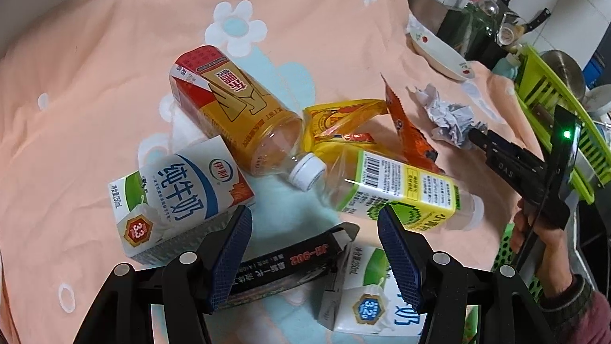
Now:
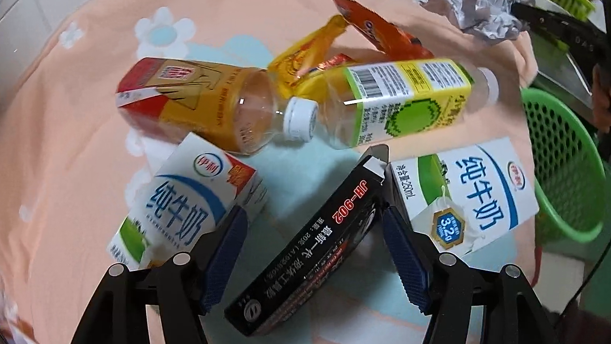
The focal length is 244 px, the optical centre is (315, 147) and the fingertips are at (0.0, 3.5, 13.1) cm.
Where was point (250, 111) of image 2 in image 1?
[272, 145]
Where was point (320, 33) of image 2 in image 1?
[362, 106]
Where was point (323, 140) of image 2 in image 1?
[317, 194]
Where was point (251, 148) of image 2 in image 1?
[258, 172]
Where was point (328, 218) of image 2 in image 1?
[287, 257]
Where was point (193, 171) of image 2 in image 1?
[208, 168]
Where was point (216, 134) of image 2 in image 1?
[238, 148]
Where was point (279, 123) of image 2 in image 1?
[289, 166]
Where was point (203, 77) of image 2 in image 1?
[250, 99]
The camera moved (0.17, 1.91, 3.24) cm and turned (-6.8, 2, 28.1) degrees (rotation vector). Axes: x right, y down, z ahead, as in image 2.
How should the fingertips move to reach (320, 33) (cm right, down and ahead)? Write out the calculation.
Same point in image 1: (362, 106)
Lens distortion: too large to triangulate
Depth by eye ≈ 18.9 cm
Right of the camera ≈ 0.5 cm
Down from the camera ≈ -9.5 cm
From the fingertips = (right, down, depth) - fingertips = (0.5, -9.5, 18.9) - (0.0, 3.5, 13.1) = (0.5, -13.0, 5.8) cm
Is that point where the fingertips would close? no
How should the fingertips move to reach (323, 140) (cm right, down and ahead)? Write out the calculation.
Same point in image 1: (317, 194)
Lens distortion: small
Corrected for the turn = (317, 194) rotated by (6.8, -2, -28.1) degrees = (324, 161)
Disparity in y = 161 - 140 = 21 px
Pixels from centre = 161 - 147 = 14 px
Depth = (focal length × move down - pixels from centre × move ahead) / disparity = (244 × 1.91 - 14 × 3.24) / 21 = (466.04 - 45.36) / 21 = 420.68 / 21 = 20.0 cm
Right of the camera = (x - centre x) × depth / focal length = (323 - 315) × 20.0 / 244 = 0.7 cm
Down from the camera = (y - centre y) × depth / focal length = (140 - 147) × 20.0 / 244 = -0.6 cm
From the fingertips = (right, down, depth) - fingertips = (0.7, -0.6, 20.0) - (0.0, 3.5, 13.1) = (0.7, -4.1, 6.9) cm
Is that point where the fingertips would close? no
